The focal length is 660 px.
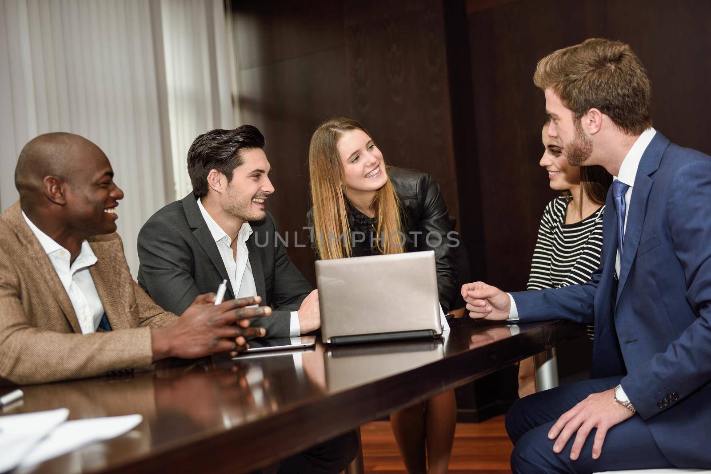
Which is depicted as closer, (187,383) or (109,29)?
(187,383)

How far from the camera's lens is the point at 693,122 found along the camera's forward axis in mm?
3572

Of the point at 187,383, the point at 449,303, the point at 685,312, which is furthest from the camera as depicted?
the point at 449,303

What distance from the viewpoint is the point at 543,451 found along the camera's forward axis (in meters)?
1.54

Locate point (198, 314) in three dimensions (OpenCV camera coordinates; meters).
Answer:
(-0.33, 0.16, 1.41)

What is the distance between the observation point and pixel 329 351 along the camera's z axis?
1.57m

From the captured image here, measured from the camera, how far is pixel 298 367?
1355 millimetres

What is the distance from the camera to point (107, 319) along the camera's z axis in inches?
69.2

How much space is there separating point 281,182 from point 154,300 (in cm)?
282

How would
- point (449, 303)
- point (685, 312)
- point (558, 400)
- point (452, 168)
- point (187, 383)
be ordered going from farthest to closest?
1. point (452, 168)
2. point (449, 303)
3. point (558, 400)
4. point (685, 312)
5. point (187, 383)

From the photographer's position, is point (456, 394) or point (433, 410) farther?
point (456, 394)

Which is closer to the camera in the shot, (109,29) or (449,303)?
(449,303)

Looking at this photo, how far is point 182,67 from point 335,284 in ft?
12.1

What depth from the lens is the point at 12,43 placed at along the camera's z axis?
12.6 ft

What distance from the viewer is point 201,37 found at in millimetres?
4949

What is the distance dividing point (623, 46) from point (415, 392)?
3.64ft

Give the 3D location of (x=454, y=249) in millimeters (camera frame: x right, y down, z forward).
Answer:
(456, 56, 3051)

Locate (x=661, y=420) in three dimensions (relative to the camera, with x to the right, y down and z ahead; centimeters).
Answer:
(67, 40, 145)

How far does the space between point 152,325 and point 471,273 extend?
8.72 ft

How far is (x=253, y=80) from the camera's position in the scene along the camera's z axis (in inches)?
200

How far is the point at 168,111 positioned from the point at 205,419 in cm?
412

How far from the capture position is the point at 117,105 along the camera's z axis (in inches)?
173

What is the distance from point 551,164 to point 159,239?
156 cm
